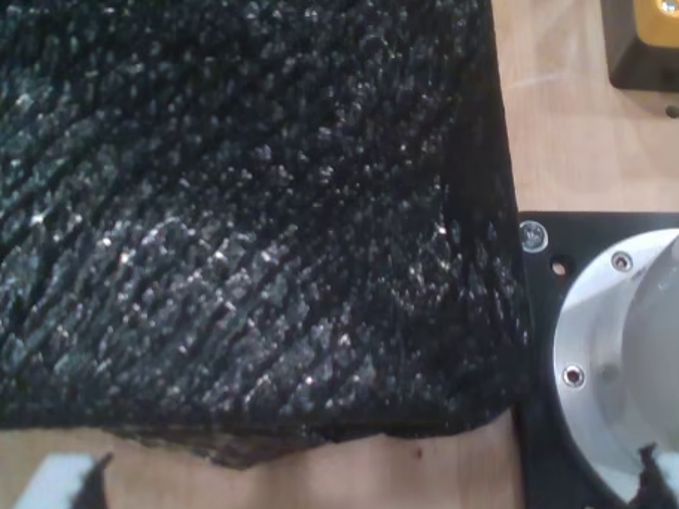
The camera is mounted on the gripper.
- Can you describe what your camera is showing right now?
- I'm looking down at a light wooden surface, much of it covered by a shiny, black, crinkled sheet or bag. To the right is a round silver metal base bolted to a black plate, with part of a yellow and black object above it. Blurry tips, probably of my gripper, show at the bottom corners.
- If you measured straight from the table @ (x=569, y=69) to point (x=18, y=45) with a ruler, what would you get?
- 9.4 inches
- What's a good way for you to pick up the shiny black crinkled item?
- Pinch a loose fold at its edge and lift slowly, since it looks thin and could tear or slip.
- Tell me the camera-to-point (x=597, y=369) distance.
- 13.5 inches
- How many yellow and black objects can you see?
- Just one.
